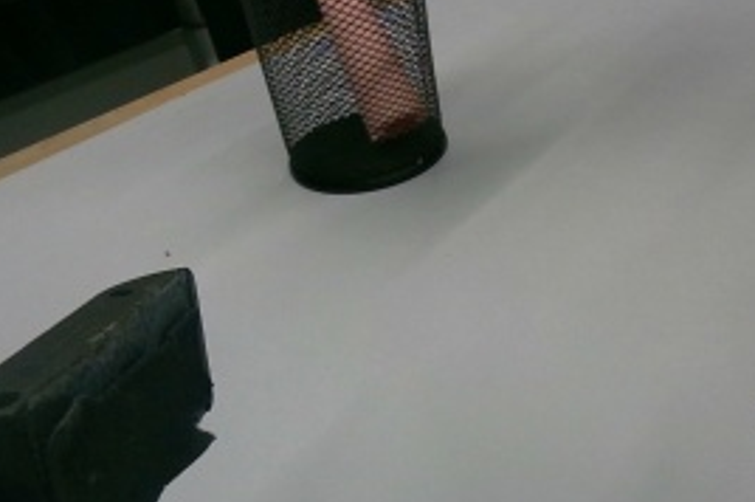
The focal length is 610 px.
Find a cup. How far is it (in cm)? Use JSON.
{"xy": [356, 86], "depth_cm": 26.9}
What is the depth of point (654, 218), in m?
0.248
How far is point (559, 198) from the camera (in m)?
0.268
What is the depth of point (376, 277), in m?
0.241
